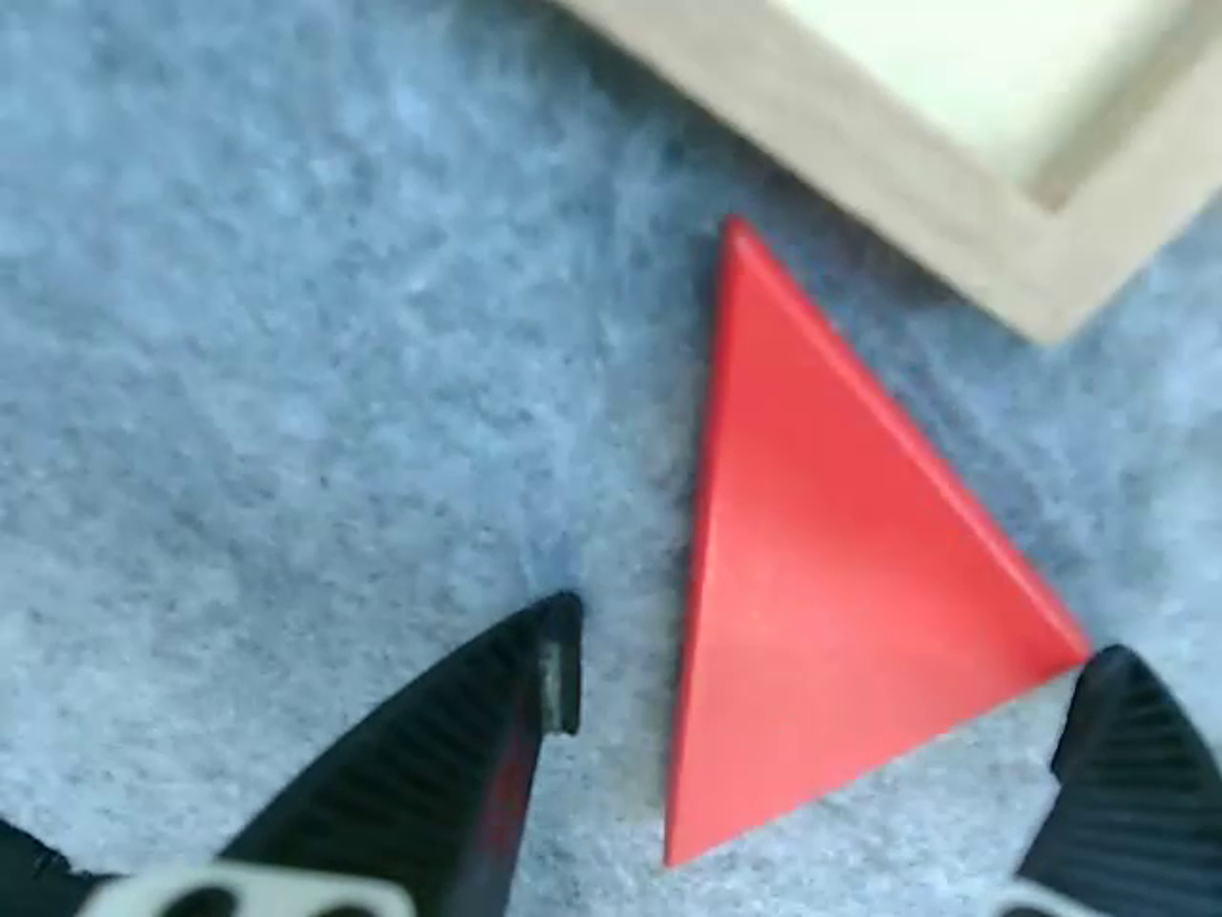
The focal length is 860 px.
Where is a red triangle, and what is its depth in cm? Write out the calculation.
Pixel: (867, 612)
Edge pixels: (695, 541), (1037, 576)
Apparent size = sqrt((1037 - 695)^2 + (576 - 541)^2) = 344 px
Actual size ≈ 4.0 cm
Distance = focal length * actual size / apparent size = 860 * 4.0 / 344 = 10.0 cm
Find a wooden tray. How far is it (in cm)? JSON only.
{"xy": [1028, 144], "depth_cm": 7.6}
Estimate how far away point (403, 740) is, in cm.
9.2
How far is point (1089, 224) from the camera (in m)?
0.075
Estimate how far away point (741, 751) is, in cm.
11.5
